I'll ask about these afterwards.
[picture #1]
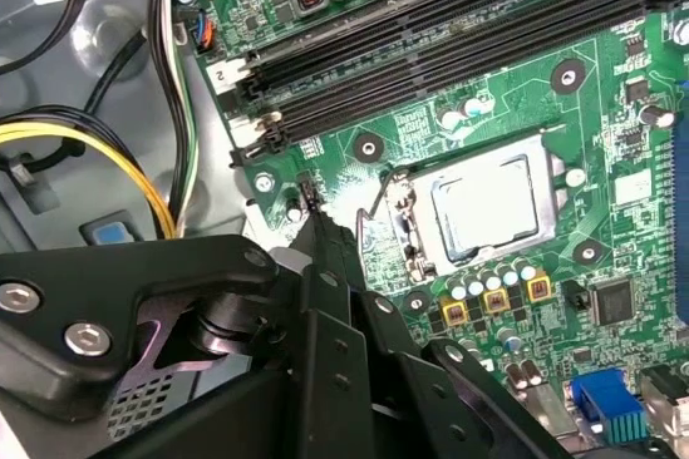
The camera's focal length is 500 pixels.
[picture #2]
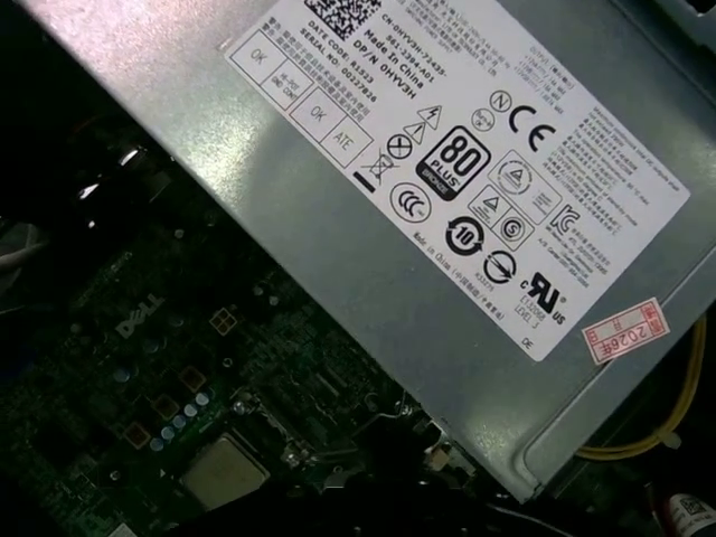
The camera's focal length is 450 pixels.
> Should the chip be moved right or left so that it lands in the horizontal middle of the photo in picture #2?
Right.
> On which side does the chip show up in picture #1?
Right.
